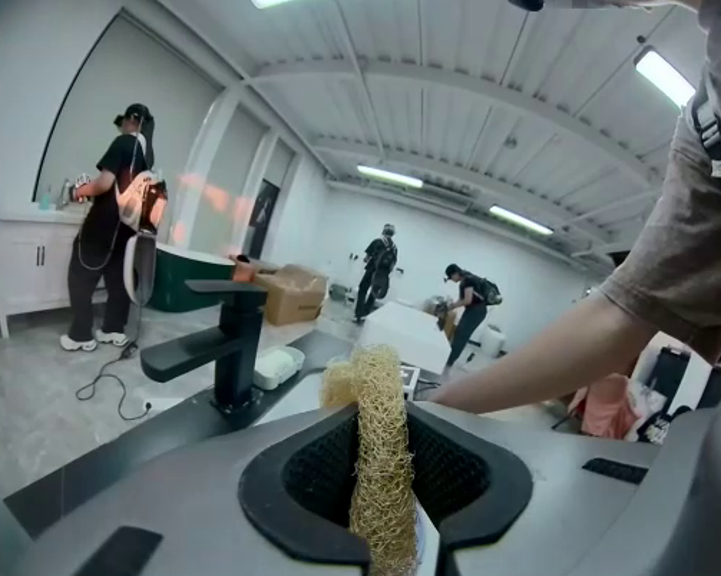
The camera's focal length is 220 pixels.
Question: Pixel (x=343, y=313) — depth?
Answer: About 375 centimetres.

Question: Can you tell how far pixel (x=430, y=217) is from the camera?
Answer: About 439 centimetres.

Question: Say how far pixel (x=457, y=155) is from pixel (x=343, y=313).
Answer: About 310 centimetres.

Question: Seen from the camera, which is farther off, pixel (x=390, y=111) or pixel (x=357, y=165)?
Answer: Pixel (x=357, y=165).

